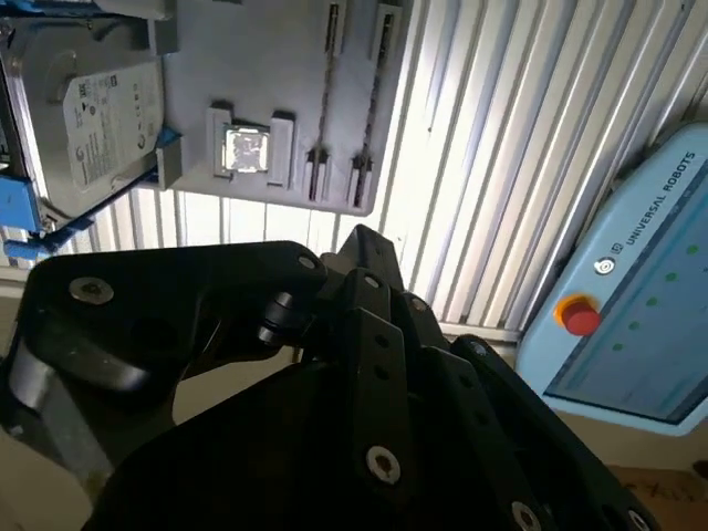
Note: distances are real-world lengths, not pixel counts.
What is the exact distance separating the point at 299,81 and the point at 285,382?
0.287 m

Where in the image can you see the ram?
(325, 100)

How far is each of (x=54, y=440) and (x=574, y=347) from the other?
1.425 ft

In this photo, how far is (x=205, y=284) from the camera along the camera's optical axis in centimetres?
8.5

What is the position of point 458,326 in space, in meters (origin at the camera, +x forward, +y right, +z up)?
(0.438, 0.106, -0.062)

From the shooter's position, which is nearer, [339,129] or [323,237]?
[339,129]

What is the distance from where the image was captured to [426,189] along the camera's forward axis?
0.369 metres

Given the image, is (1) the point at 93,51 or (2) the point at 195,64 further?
(2) the point at 195,64

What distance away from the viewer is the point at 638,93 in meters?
0.328

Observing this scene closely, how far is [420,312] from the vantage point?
115 millimetres

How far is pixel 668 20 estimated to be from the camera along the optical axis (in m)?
0.304

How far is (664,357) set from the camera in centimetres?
42.5

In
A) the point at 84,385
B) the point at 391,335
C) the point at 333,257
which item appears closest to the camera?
the point at 84,385

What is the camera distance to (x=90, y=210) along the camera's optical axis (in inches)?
10.15

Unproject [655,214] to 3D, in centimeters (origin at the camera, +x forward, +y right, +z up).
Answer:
(34.3, 23.9, 4.0)

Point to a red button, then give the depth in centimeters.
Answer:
(581, 319), 37.1 centimeters

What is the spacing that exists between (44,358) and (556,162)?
1.224 feet

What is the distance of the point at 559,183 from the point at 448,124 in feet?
0.357

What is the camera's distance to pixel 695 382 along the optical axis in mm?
442
